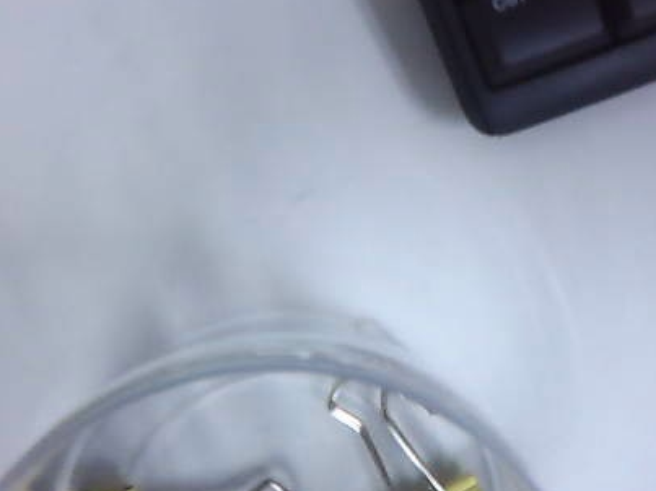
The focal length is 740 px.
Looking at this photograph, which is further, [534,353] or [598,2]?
[534,353]

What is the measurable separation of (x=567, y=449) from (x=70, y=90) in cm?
13.9

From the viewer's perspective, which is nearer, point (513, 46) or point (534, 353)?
point (513, 46)

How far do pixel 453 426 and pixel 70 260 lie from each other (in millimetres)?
94

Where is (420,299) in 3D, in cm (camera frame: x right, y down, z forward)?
(2.1, 1.3, 16.9)

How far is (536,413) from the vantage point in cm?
17.0

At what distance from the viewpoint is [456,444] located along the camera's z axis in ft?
0.56

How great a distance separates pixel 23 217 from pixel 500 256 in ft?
0.35

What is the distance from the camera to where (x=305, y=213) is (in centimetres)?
16.9

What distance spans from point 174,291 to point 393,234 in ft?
0.17

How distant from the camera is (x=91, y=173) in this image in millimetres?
168

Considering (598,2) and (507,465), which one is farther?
(507,465)

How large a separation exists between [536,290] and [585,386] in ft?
0.08

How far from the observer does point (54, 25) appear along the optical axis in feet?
0.55

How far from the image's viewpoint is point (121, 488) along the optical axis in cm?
16.6

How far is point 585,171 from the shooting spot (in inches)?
6.71

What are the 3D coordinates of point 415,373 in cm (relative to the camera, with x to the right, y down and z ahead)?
(2.0, 3.0, 16.9)

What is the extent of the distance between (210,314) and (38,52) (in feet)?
0.22

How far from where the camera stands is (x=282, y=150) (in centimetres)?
16.9

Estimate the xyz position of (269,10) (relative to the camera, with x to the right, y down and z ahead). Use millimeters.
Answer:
(-13, -53, 169)

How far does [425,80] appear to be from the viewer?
17.0 cm
